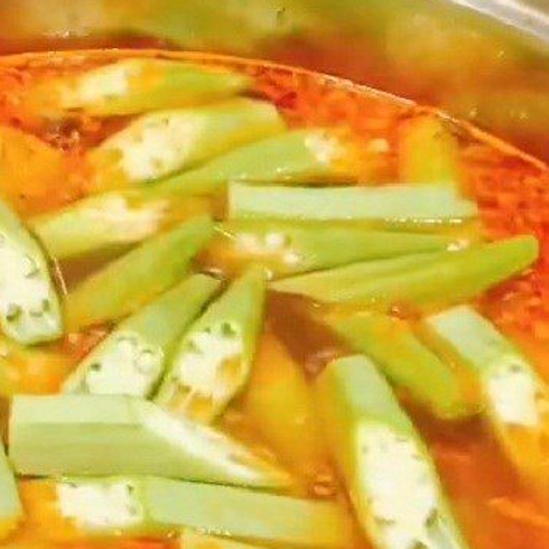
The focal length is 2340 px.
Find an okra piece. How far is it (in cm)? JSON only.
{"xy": [182, 510], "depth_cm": 51.0}
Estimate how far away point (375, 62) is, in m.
0.64
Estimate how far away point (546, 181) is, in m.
0.63
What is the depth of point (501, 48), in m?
0.61
